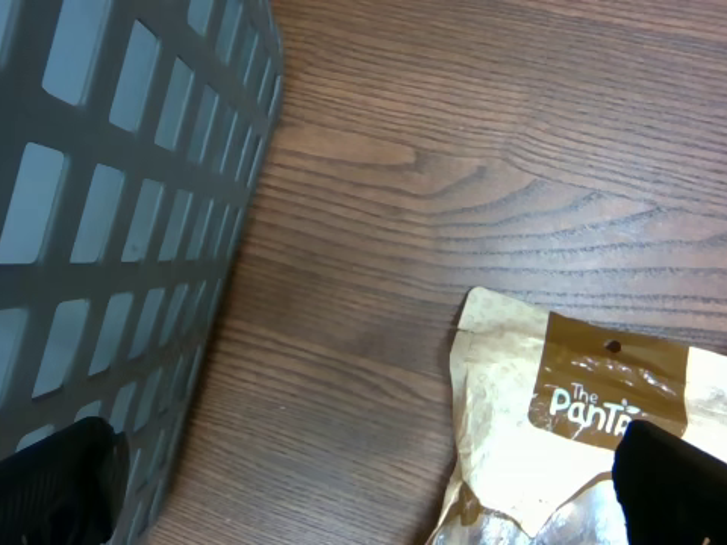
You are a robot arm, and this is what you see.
Q: Quick one: the surface at [549, 96] or the surface at [235, 41], which is farther out from the camera?
[A] the surface at [549, 96]
[B] the surface at [235, 41]
A: [A]
Q: distance from the surface at [358, 465] to the surface at [235, 41]?
[A] 119 mm
[B] 226 mm
A: [B]
Q: is the surface at [706, 467] closer than 49 mm to the camera
[A] Yes
[B] No
A: [B]
Q: How far does the camera sit from the surface at [358, 465]?
[A] 283 mm
[B] 530 mm
A: [A]
Q: Can you tell me whether the surface at [709, 265] or the surface at [121, 117] is closer to the camera?
[A] the surface at [709, 265]
[B] the surface at [121, 117]
A: [B]
